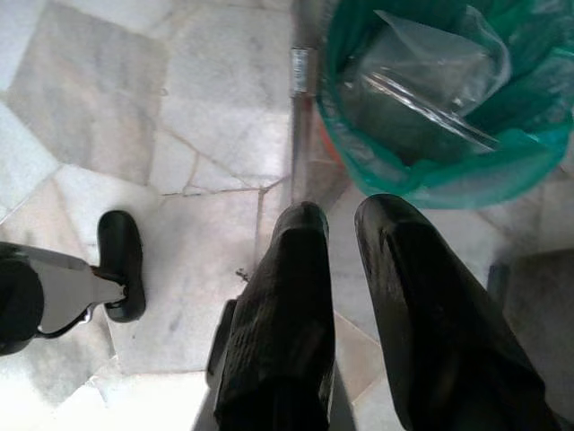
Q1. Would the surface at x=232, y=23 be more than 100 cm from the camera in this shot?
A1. No

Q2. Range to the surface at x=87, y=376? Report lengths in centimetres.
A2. About 64.3 cm

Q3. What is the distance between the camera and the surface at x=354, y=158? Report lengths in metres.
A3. About 0.356 m

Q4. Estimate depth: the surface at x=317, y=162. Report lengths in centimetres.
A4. About 63.7 cm

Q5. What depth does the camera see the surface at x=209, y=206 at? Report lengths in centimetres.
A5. About 63.8 cm

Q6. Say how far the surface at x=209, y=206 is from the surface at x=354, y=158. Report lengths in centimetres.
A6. About 35.1 cm

